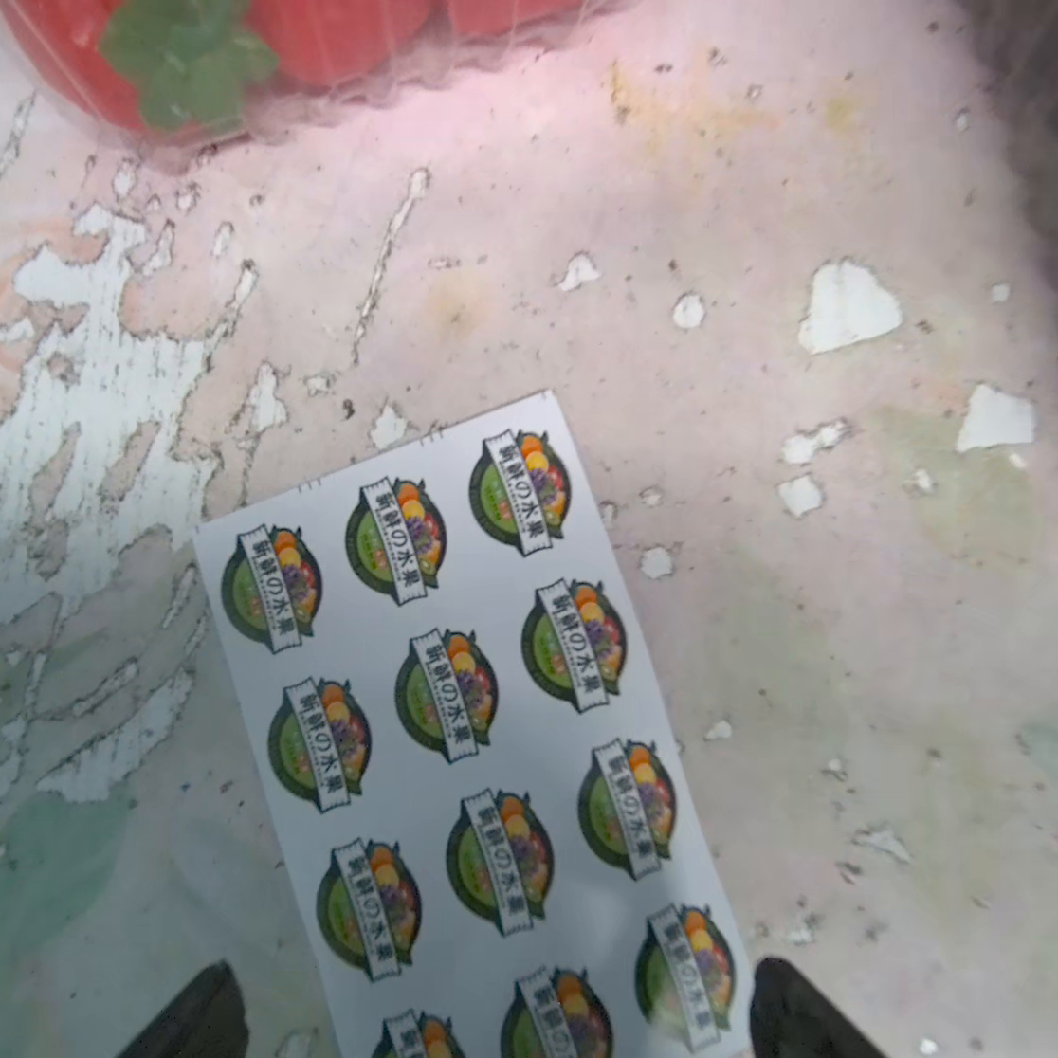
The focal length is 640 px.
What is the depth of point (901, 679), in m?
0.118
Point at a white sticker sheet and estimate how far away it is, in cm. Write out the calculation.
Pixel: (511, 898)
Edge pixels: (282, 854), (671, 729)
Span in pixels = sqrt((671 - 282)^2 + (854 - 729)^2) = 409 px
Real span: about 7.3 cm
Depth = focal length * real span / span in pixels = 640 * 7.3 / 409 = 11.4 cm
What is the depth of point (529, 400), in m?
0.123
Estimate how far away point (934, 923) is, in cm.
11.3
